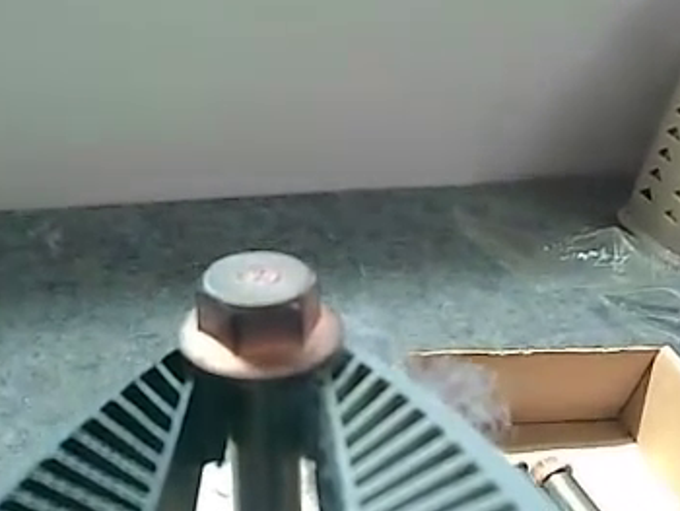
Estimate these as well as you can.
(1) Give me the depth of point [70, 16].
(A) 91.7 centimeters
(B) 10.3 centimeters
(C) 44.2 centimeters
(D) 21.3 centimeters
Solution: C
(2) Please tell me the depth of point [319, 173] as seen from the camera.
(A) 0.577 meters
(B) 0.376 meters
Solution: A
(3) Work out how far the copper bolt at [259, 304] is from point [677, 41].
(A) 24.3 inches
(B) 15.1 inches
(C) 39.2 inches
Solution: A
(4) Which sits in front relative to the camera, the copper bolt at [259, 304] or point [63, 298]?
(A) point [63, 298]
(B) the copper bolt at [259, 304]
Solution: B
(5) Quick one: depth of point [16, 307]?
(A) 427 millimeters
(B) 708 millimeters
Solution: A
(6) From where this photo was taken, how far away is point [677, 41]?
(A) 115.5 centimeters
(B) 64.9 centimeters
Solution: B
